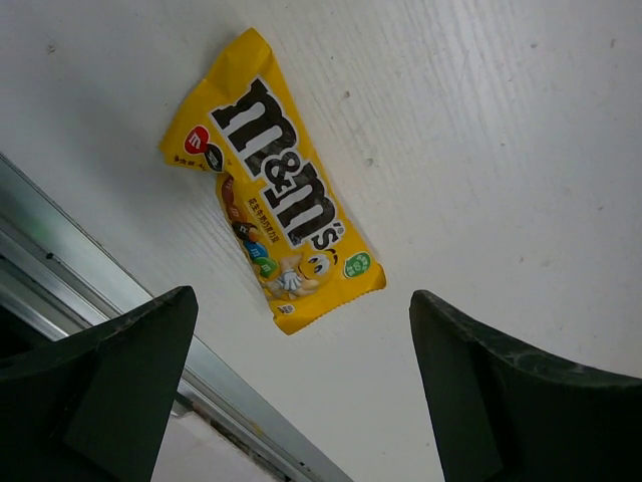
**Question:** At what distance from the camera does the yellow candy pack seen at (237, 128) appear in millimetres? No need to be exact. Use a full sentence.
**Answer:** The distance between the lens and the yellow candy pack is 155 millimetres.

**Question:** Say whether the arm needs to shift left or right to align with the yellow candy pack. Use a full sentence.
**Answer:** Compared with the jaws, the yellow candy pack is off to the left.

